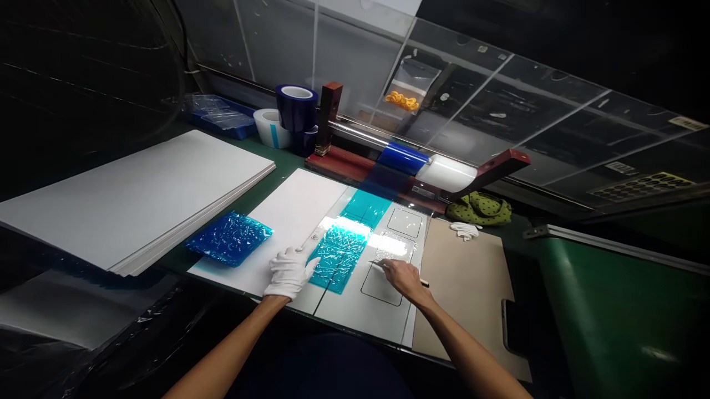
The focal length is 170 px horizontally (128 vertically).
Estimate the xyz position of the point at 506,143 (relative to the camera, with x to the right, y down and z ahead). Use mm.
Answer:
(467, -223, 520)

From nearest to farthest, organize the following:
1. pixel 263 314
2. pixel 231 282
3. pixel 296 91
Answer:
pixel 263 314
pixel 231 282
pixel 296 91

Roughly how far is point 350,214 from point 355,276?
0.784ft

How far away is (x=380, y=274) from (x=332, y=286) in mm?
139

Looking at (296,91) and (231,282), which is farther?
(296,91)

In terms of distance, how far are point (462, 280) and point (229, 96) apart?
1257 millimetres

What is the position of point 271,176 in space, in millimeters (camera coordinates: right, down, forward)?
(-282, -107, 603)

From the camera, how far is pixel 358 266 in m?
0.48

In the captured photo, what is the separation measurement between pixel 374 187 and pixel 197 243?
50.9 centimetres

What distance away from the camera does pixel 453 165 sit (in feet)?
1.66

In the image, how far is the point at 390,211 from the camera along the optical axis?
0.60m

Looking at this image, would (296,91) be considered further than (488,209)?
No

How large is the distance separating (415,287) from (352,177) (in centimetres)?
45.6

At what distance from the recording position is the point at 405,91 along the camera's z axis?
0.46m

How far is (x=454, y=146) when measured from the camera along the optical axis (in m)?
0.58

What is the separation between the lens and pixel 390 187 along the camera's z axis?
584 mm

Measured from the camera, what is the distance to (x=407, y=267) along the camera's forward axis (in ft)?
1.32

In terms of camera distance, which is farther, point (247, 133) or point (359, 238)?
point (247, 133)

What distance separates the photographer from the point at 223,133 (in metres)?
0.64

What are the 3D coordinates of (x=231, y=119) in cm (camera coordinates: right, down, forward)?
(-44.0, -38.6, 62.4)

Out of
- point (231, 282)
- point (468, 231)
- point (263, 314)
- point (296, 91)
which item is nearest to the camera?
point (263, 314)

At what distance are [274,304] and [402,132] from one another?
0.71m

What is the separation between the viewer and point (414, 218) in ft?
2.07
